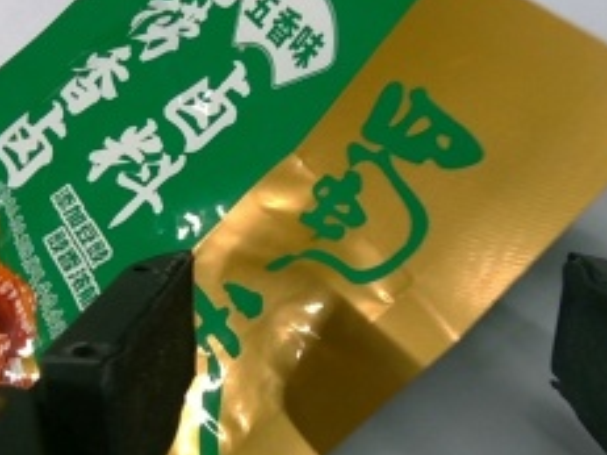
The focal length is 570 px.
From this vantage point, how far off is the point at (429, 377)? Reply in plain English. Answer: Depth: 12.1 cm.
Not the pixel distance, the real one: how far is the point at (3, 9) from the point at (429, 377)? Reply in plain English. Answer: Around 23.8 cm, point to point.
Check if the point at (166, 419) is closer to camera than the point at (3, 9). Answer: yes
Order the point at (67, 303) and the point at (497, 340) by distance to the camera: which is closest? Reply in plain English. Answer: The point at (497, 340) is nearer the lens.
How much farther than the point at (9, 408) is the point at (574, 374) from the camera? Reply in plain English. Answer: 3.2 cm behind.
